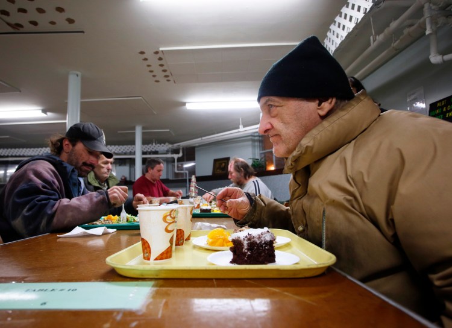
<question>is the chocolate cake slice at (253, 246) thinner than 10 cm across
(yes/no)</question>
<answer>yes</answer>
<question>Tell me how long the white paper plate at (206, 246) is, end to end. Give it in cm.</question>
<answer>~21.2 cm</answer>
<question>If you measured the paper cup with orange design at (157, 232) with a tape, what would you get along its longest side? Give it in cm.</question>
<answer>~9.6 cm</answer>
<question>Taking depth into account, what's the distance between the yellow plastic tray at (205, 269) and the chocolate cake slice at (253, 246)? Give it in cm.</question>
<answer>~12.2 cm</answer>
